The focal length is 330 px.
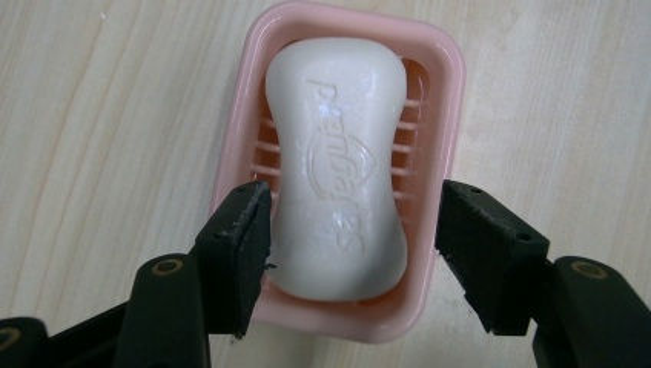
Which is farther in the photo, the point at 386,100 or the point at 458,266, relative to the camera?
the point at 386,100

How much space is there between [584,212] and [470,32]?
0.099 metres

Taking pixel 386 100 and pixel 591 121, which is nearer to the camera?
pixel 386 100

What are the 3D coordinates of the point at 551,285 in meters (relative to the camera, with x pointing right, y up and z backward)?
(0.044, -0.020, -0.065)

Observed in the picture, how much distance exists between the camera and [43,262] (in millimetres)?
156

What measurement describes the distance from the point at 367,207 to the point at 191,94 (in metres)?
0.105

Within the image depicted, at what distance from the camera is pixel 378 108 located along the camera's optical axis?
0.109 m

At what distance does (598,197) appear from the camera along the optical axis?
154 mm

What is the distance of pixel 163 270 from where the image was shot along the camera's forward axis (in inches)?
2.58

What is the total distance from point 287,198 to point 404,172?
53 millimetres

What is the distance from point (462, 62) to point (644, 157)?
0.107 m

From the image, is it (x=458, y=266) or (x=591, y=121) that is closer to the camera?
(x=458, y=266)

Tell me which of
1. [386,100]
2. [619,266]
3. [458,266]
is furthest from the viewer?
[619,266]

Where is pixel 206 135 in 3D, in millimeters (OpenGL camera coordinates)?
(-56, 23, -157)

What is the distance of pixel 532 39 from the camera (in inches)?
6.15

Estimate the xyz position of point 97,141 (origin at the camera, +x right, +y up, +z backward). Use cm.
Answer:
(-10.9, 2.0, -15.8)

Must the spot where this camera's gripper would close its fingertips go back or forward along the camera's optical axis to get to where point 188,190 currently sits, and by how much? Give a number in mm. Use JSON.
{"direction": "forward", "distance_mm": 43}

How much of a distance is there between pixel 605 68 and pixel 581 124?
29 millimetres

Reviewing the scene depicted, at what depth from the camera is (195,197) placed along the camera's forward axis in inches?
6.15

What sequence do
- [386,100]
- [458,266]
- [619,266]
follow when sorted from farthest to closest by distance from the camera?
[619,266] > [386,100] > [458,266]

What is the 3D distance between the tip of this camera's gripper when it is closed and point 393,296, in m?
0.039

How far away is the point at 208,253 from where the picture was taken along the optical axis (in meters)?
0.067

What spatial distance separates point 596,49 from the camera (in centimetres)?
15.6

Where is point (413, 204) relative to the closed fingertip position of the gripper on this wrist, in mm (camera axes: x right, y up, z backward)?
(24, 0, -15)

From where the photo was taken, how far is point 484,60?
156mm

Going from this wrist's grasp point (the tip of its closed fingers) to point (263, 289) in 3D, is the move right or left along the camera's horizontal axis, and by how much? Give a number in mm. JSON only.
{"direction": "left", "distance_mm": 34}

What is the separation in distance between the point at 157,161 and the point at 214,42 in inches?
2.48
